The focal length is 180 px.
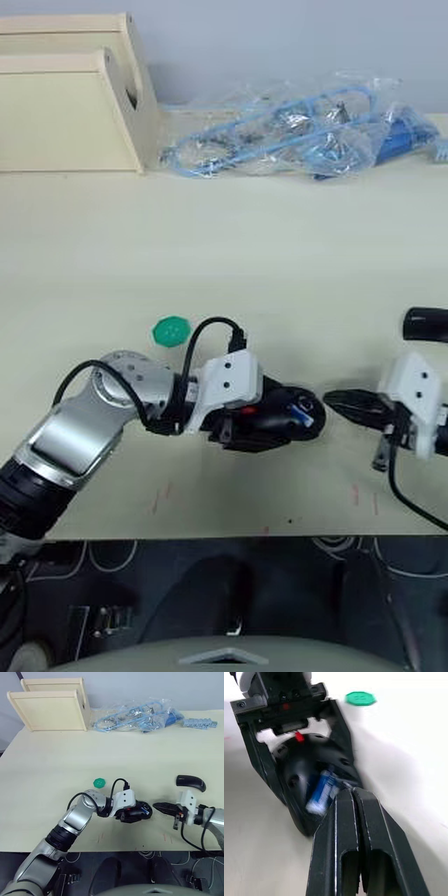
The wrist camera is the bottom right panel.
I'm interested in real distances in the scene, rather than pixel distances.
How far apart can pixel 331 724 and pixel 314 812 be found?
91 millimetres

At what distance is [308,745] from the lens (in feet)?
0.501

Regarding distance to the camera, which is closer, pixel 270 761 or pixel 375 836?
pixel 375 836

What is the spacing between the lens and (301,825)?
0.131 meters

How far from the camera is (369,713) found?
10.33 inches

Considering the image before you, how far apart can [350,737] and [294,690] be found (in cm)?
5.9

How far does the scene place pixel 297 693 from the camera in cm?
14.5

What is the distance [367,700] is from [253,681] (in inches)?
7.30

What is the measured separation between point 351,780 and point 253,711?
93mm

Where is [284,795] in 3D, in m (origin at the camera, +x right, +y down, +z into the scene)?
(-0.039, 0.009, 0.138)

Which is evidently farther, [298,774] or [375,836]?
[298,774]

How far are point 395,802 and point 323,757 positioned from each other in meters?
0.069

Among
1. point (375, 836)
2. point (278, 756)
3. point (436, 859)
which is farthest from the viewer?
point (278, 756)

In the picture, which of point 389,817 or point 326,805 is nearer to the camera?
point 389,817

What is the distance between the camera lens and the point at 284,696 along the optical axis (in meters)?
0.141

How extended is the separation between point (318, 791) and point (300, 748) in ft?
0.143

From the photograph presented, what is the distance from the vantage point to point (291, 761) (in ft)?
0.476

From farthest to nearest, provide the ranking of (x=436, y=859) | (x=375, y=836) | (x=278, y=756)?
(x=278, y=756), (x=436, y=859), (x=375, y=836)

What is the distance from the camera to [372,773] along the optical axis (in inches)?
6.94

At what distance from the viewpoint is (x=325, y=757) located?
14.5cm

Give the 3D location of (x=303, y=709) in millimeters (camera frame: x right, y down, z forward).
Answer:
(-29, -67, 163)

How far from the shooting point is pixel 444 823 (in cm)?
13.8

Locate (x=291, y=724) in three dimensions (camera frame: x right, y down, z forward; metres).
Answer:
(-0.043, -0.058, 0.176)
